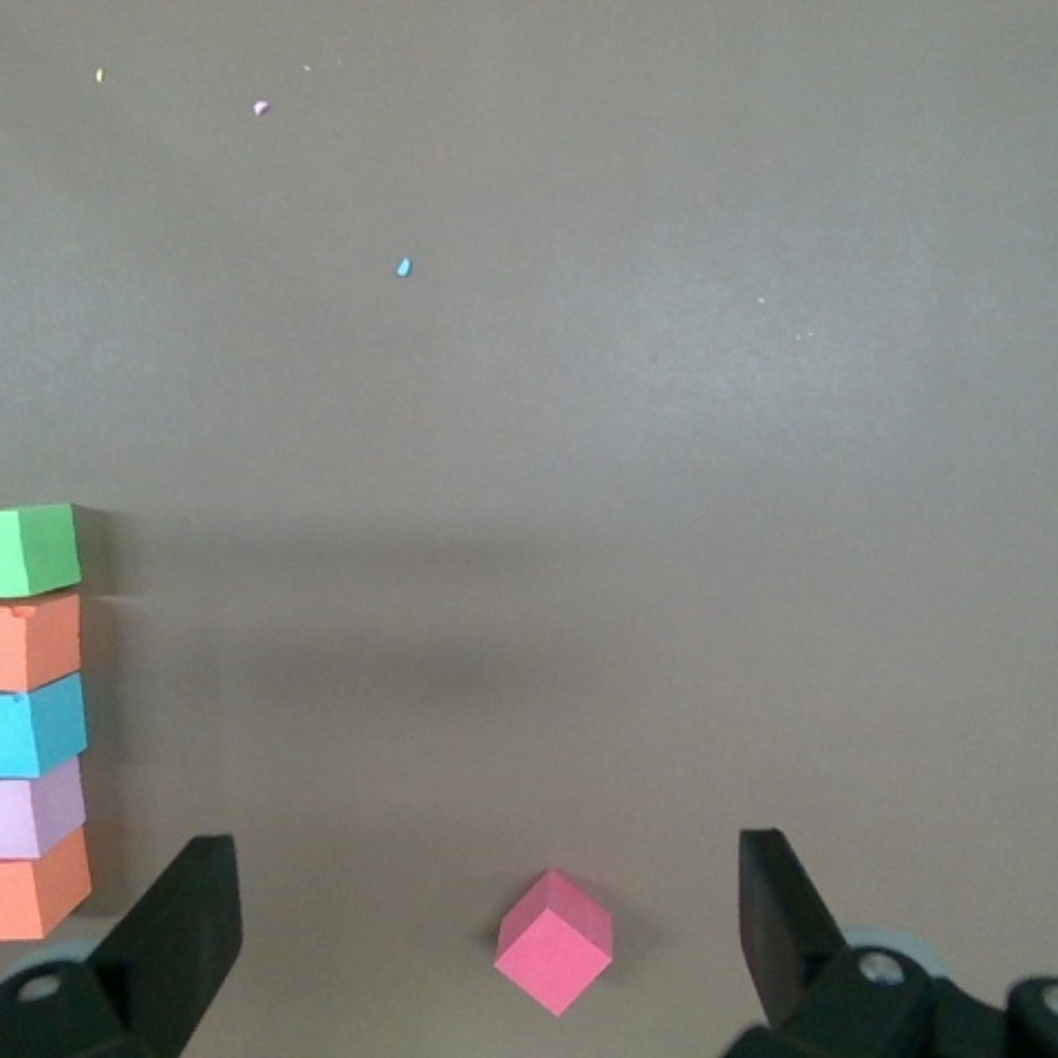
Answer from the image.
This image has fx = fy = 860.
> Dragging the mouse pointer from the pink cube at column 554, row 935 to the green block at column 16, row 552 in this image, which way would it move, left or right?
left
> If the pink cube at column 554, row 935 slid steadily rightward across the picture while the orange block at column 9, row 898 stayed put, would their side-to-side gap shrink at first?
no
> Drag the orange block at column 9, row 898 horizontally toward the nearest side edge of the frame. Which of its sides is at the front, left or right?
left
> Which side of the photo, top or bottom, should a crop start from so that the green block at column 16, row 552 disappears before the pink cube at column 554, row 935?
top
